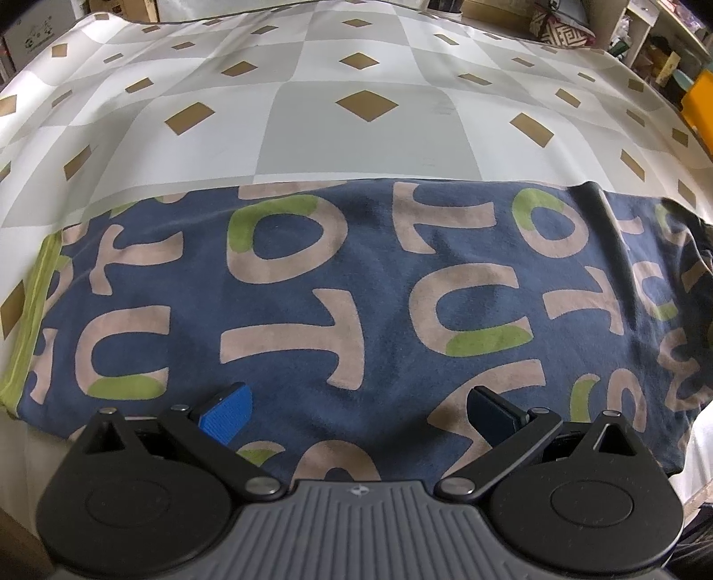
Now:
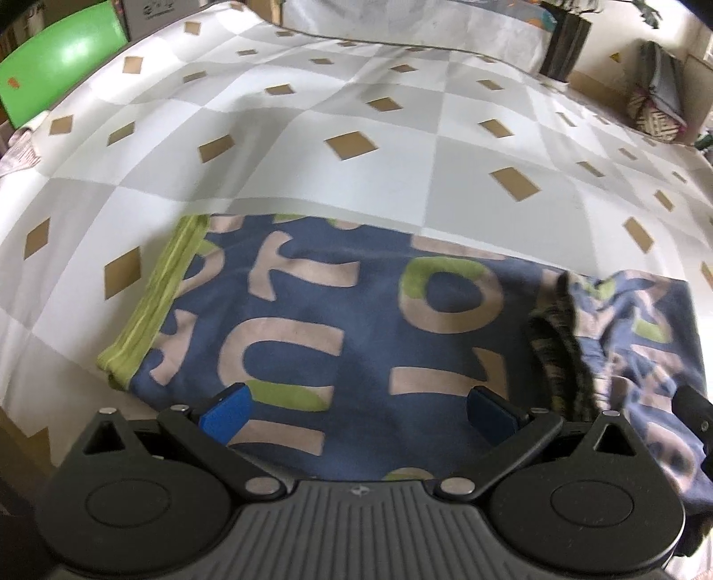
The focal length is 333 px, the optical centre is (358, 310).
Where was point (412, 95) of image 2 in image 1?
[269, 52]
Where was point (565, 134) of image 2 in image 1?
[445, 53]
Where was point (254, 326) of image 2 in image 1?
[96, 325]
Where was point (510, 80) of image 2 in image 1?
[381, 15]
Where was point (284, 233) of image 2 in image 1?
[117, 225]
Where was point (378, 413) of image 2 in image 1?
[211, 386]
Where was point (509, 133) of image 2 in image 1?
[374, 62]
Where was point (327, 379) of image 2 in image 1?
[160, 360]
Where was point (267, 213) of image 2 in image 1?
[106, 211]
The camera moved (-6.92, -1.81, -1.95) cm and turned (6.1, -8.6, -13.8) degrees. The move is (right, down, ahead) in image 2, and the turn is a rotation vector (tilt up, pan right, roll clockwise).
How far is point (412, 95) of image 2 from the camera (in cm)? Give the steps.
In image 1: (269, 52)
Lens distortion: too large to triangulate
Depth ≈ 44.8 cm
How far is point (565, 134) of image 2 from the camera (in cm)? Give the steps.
In image 1: (445, 53)
Lens distortion: too large to triangulate
Depth ≈ 44.9 cm
